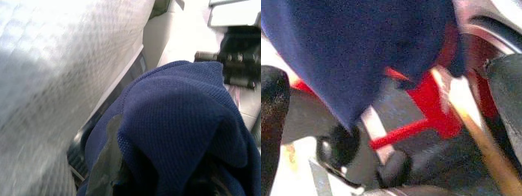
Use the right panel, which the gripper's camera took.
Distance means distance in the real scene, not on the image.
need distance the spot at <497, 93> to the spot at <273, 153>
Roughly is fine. I'd say 7 centimetres.
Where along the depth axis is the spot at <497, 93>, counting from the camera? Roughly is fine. It's 10 centimetres away.
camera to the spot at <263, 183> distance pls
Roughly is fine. I'd estimate 7 centimetres.
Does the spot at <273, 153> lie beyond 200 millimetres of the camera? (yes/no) no
